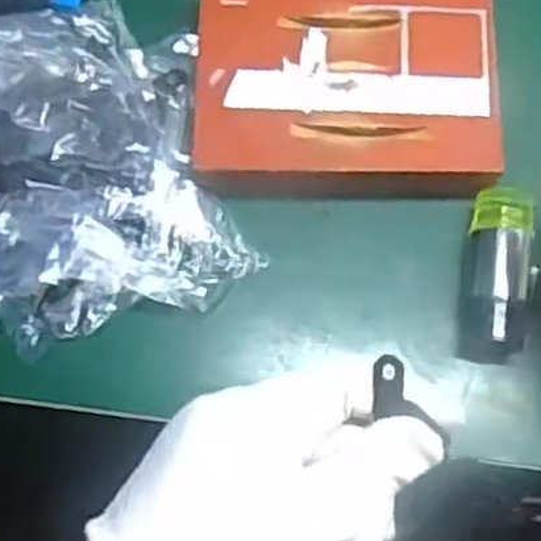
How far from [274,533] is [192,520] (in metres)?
0.027

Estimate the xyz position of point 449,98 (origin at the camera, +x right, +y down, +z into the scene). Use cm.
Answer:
(8.2, -7.9, 39.3)

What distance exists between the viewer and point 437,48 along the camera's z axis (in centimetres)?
39.8

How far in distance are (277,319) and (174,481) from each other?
12.5 centimetres

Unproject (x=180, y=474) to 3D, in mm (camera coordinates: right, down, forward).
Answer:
(-29, 67, 293)

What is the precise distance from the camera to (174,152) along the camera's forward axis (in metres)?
0.402

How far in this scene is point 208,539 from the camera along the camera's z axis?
0.951 ft

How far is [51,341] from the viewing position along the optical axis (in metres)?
0.390

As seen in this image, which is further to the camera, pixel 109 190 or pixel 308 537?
pixel 109 190

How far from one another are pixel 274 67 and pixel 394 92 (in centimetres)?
5.6

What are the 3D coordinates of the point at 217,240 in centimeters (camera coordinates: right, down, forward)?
(-2.3, -1.4, 40.1)

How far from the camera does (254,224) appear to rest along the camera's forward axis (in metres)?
0.406

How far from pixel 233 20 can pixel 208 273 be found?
117 mm

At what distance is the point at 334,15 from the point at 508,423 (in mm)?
204

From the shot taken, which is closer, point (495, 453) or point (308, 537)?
point (308, 537)

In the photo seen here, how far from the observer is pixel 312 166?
387 mm

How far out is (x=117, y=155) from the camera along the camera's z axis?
0.393 m

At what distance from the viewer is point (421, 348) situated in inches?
15.44

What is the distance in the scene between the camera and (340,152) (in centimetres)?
38.7

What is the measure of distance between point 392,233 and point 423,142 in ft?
0.148
